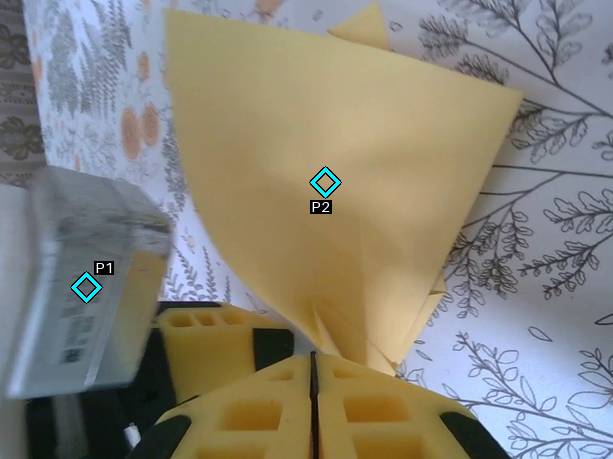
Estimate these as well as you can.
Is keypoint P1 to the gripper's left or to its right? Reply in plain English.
Keypoint P1? left.
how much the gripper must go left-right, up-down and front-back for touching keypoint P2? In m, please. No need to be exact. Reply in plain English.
About 0.00 m to the right, 0.03 m up and 0.06 m forward.
